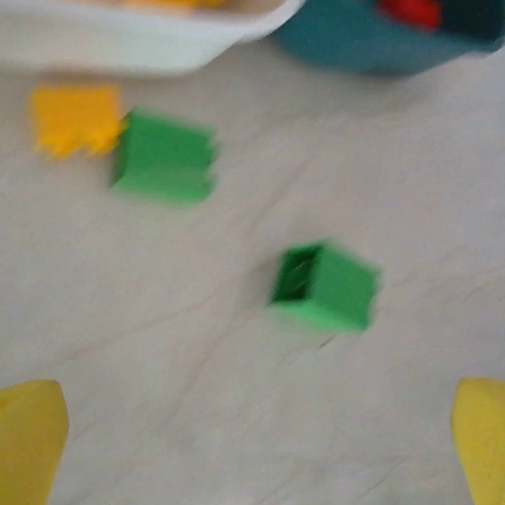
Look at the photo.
Q: To push the green lego @ column 164, row 155 closer to the yellow lego @ column 75, row 119, which way in the camera image should the gripper shove it, right or left?
A: Left.
Q: From the camera's view, the space between the green lego @ column 164, row 155 and the yellow lego @ column 75, row 119 lies on which side of the green lego @ column 164, row 155, left or right?
A: Left.
